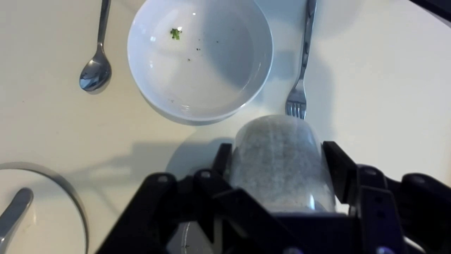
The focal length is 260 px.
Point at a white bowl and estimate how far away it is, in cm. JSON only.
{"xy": [199, 73], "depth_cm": 36.1}
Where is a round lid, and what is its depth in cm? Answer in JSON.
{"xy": [49, 233], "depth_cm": 34.0}
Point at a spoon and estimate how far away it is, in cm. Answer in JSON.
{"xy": [96, 72], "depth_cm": 35.3}
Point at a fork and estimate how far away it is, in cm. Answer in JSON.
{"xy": [296, 100], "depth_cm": 36.3}
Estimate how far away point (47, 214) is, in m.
0.342
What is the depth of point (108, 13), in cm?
37.5
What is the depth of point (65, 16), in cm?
37.5
